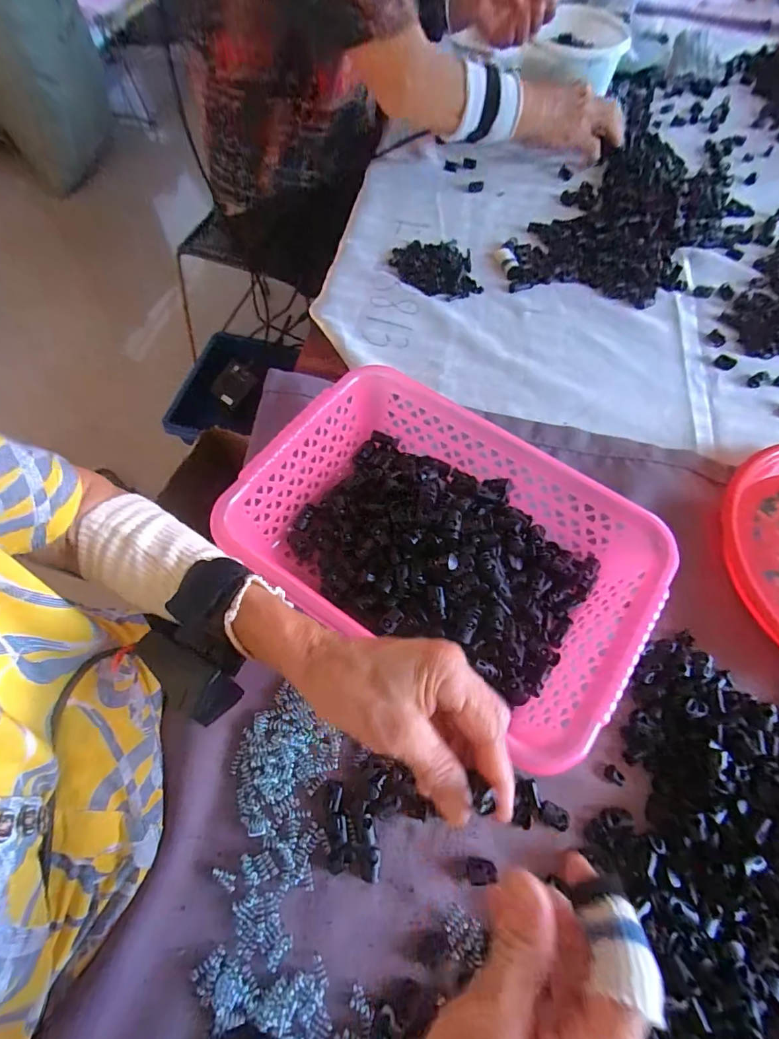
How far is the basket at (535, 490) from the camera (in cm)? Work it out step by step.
Endpoints: (276, 433), (624, 690)
Physical size ≈ 35.8 cm
Size in pixels = sqrt((624 - 276)^2 + (690 - 433)^2) = 433 px
Focal length ≈ 440 px
Depth = focal length * physical size / size in pixels = 440 * 35.8 / 433 = 36.4 cm
